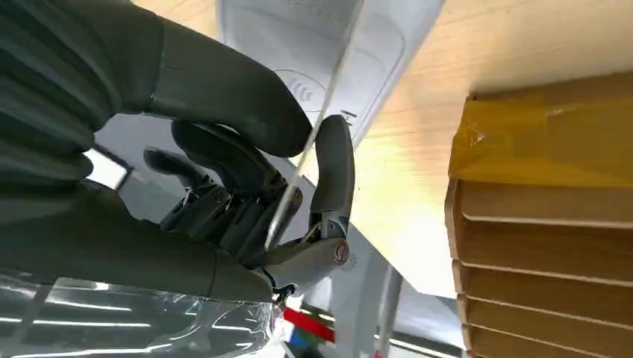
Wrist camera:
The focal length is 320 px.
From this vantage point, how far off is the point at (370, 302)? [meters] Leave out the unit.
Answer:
1.381
